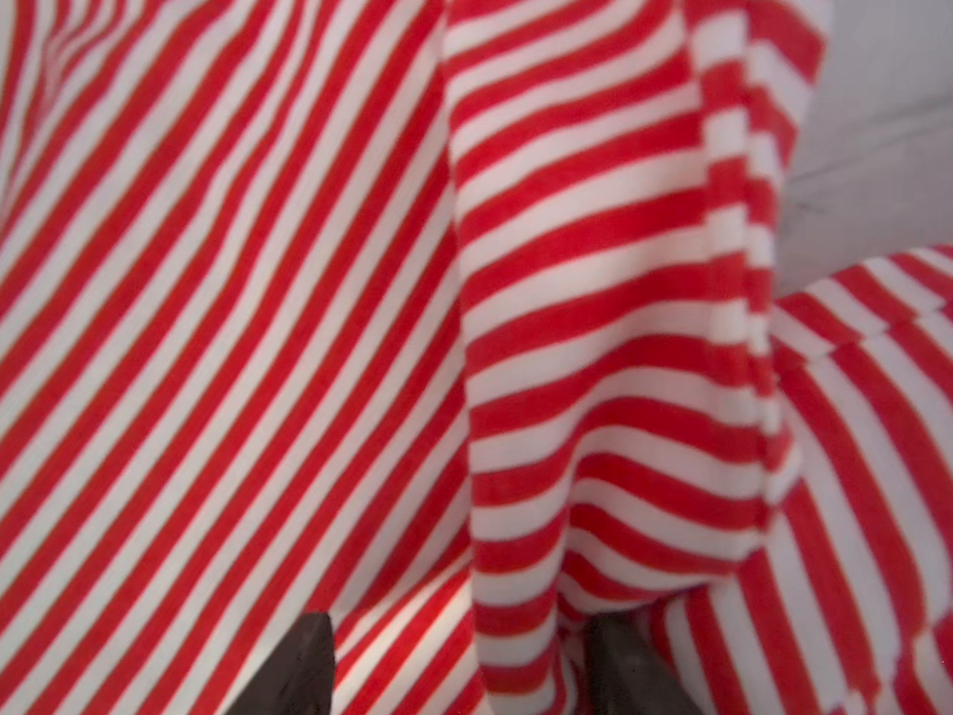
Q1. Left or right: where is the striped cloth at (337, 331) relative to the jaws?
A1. left

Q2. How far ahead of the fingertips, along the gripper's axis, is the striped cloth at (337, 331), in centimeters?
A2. 4.3

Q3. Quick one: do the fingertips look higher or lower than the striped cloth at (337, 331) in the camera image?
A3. lower

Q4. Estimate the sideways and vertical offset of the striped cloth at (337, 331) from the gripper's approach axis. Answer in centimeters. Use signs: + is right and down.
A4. (-2.6, -3.9)

